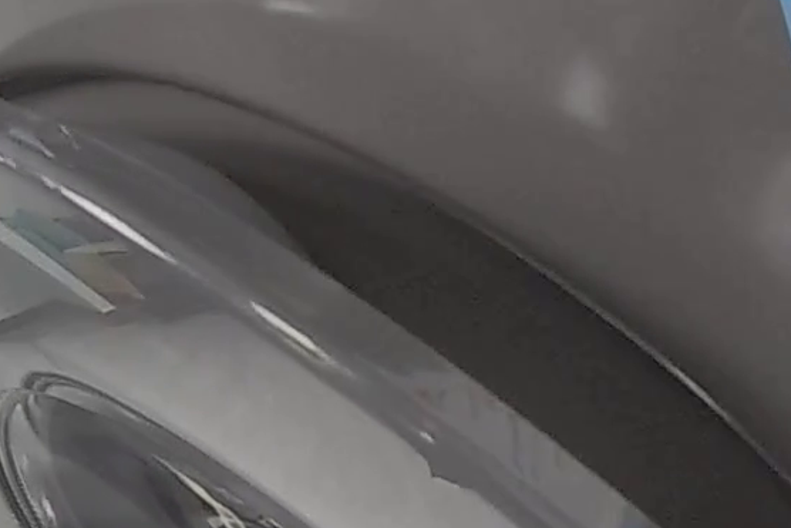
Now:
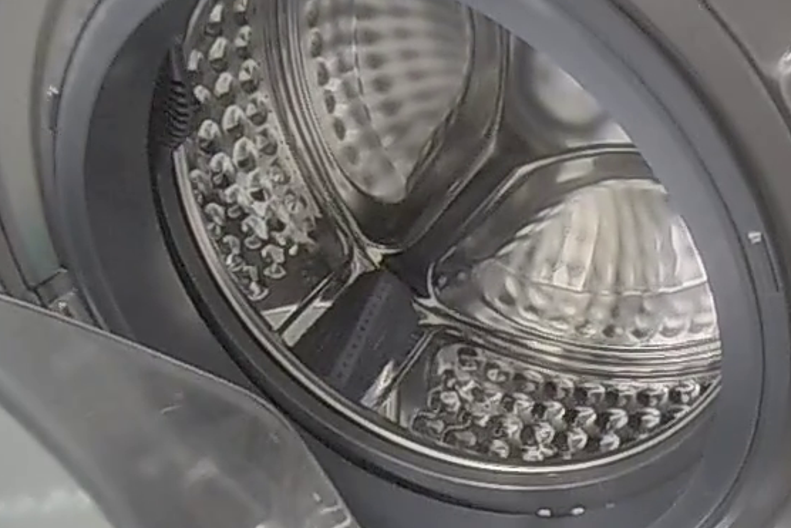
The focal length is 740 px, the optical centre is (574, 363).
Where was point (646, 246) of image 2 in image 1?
hidden
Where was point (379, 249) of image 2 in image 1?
hidden
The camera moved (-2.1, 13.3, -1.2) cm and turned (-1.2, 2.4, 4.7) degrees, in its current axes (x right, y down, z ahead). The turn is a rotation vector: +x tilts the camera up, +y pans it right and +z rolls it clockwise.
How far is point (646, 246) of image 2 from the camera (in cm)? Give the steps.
Match in image 1: hidden, so can't triangulate
Estimated depth ≈ 53.8 cm
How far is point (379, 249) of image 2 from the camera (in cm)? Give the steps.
Match in image 1: hidden, so can't triangulate
Estimated depth ≈ 63.9 cm
